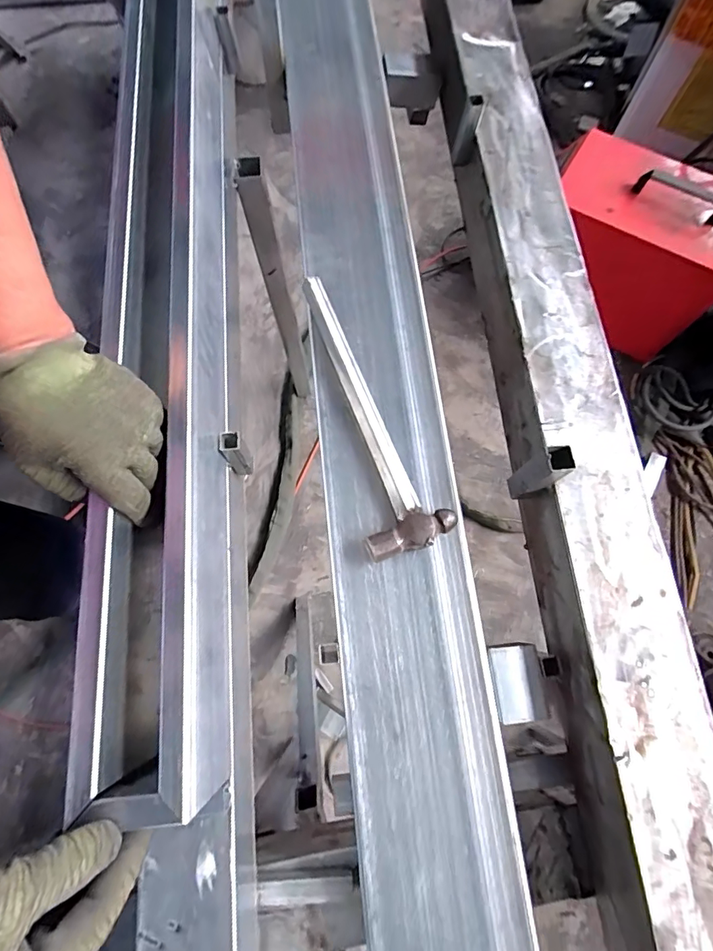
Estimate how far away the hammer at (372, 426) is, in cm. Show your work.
Edges: (317, 277), (385, 559)
Actual span across the view: about 33.0 cm
Span in the image = sqrt((385 - 317)^2 + (559 - 277)^2) = 290 px
Focal length: about 460 px
Distance = focal length * actual span / span in the image = 460 * 33.0 / 290 = 52.3 cm
